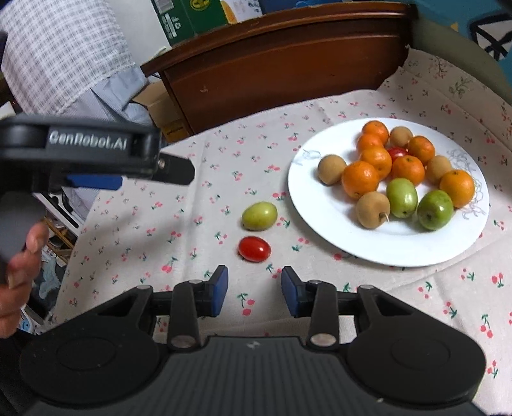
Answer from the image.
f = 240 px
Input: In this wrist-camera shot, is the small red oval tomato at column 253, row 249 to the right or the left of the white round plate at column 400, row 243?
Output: left
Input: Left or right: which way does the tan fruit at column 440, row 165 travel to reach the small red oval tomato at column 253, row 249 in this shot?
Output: left
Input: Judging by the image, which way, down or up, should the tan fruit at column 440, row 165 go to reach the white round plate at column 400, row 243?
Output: down
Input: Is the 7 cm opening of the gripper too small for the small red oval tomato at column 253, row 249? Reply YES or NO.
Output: NO
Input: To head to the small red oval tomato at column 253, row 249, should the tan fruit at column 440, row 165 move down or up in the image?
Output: down
